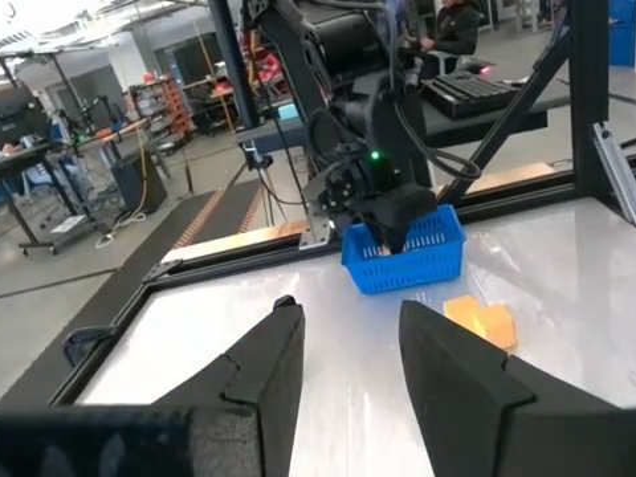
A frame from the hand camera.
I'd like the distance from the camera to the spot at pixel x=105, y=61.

449.4 centimetres.

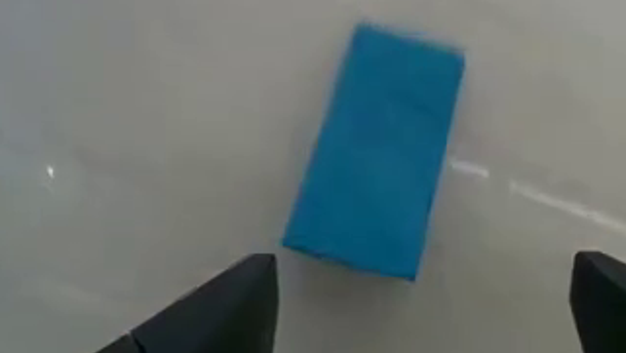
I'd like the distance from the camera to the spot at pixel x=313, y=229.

14.5 centimetres.

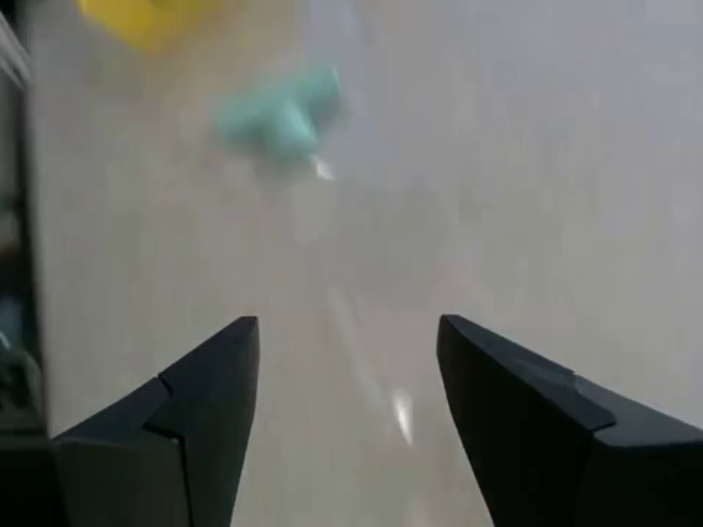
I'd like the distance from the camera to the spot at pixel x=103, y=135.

37.2 centimetres.

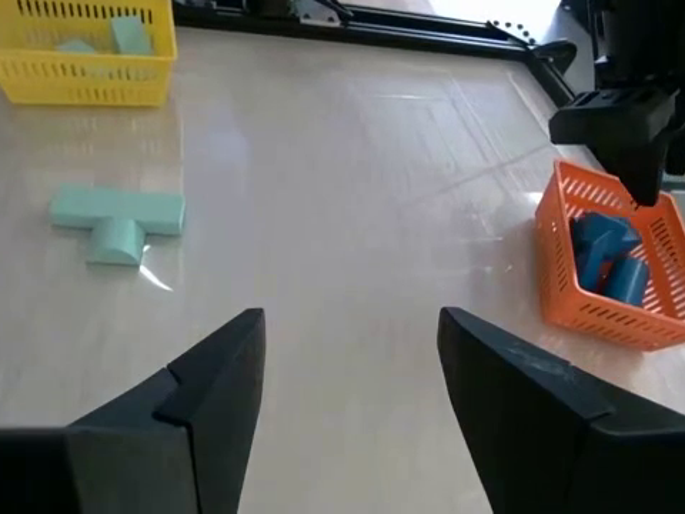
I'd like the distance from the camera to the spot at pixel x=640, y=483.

5.3 centimetres.

